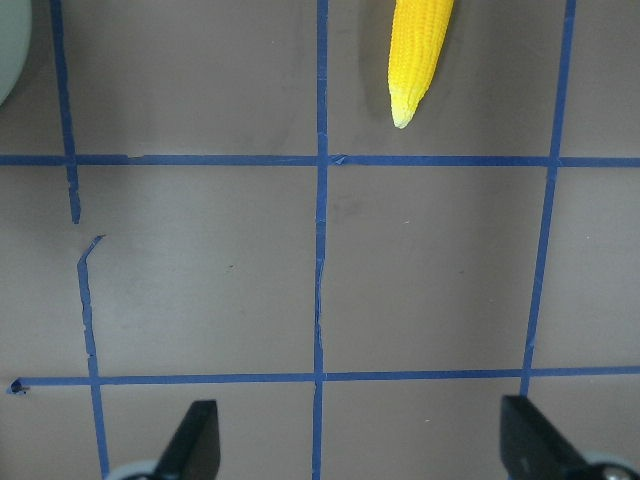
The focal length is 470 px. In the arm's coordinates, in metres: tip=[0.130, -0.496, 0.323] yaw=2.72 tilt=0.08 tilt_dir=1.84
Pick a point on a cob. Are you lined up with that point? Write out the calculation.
Cob: at (421, 20)
Going straight down, the gripper lands at: (318, 241)
Offset right in the picture ~ 0.091 m
Offset up in the picture ~ 0.201 m
Picture right, in the arm's axes = (cos(yaw), sin(yaw)) = (cos(2.72), sin(2.72)) = (-0.912, 0.409)
Picture up, in the arm's axes = (-sin(yaw), cos(yaw)) = (-0.409, -0.912)
Move = offset right * picture right + offset up * picture up = 0.091 * (-0.912, 0.409) + 0.201 * (-0.409, -0.912) = (-0.165, -0.146) m
Goal = tip + move = (0.130, -0.496) + (-0.165, -0.146) = (-0.035, -0.642) m
Length of the move = sqrt((-0.165)**2 + (-0.146)**2) = 0.220 m
Lined up (within 0.02 m)? 0.220 >= 0.02, so no
